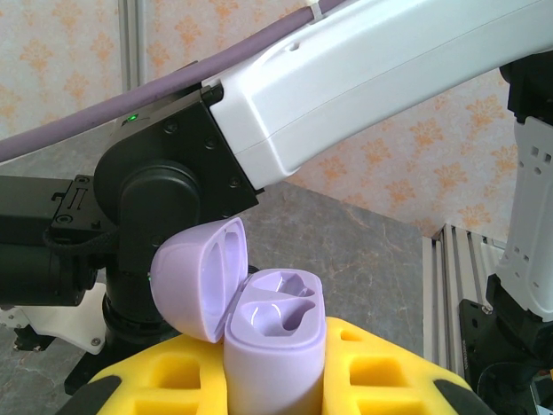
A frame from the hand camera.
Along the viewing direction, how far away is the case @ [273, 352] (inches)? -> 2.3 in
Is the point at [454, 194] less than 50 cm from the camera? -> no
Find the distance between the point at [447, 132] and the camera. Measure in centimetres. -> 61.4 cm
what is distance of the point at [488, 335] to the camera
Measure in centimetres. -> 40.6 cm
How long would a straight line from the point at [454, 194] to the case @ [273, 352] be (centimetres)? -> 69.1 cm
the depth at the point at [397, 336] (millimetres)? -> 438 mm
